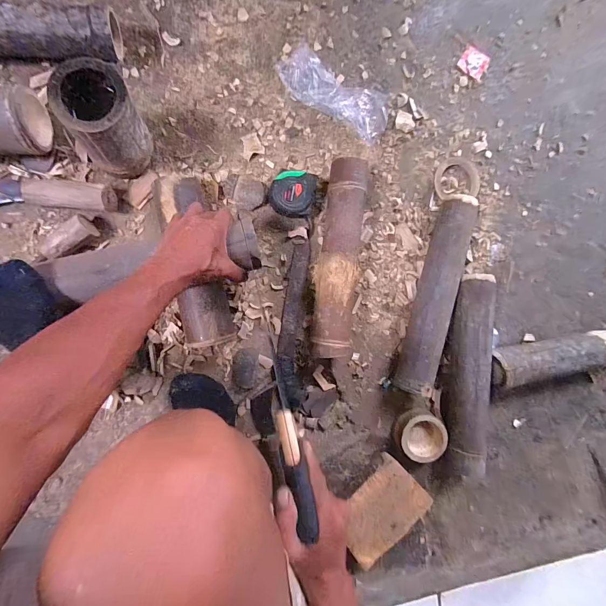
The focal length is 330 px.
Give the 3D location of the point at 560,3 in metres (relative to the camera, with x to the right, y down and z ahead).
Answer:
(0.522, -0.608, 0.661)

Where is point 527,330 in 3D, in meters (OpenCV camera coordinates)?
(0.463, 0.057, 0.672)

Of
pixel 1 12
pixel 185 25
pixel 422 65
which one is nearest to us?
pixel 1 12

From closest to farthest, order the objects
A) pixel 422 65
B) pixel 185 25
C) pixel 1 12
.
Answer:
pixel 1 12 < pixel 185 25 < pixel 422 65

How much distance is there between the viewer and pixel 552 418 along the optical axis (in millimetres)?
678

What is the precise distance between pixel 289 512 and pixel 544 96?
878 millimetres

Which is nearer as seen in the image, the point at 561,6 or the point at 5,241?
the point at 5,241

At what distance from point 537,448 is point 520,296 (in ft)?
1.036

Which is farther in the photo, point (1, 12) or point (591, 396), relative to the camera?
point (591, 396)

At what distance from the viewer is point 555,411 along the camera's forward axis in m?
0.679

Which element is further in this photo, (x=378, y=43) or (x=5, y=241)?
(x=378, y=43)

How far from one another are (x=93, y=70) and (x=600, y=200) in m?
0.929

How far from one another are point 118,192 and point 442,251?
0.563 m

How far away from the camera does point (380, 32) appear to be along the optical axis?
612 mm

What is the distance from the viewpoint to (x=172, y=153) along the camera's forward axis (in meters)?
0.568

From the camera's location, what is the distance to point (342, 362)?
62.1cm

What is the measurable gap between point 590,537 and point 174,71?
1.195m

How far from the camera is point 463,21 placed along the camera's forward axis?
64.4cm

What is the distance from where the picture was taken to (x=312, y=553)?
1.161ft

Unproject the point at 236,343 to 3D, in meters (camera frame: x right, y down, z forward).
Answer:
(-0.120, 0.073, 0.590)

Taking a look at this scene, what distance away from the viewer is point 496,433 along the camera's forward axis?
26.19 inches

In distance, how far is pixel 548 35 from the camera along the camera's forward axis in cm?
66.3

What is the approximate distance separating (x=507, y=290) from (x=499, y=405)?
233 mm
